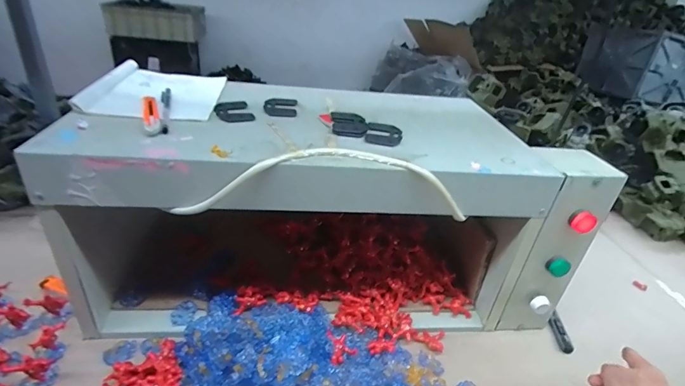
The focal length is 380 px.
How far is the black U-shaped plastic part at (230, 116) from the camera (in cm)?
51.8
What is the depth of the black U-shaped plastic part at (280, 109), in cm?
55.9
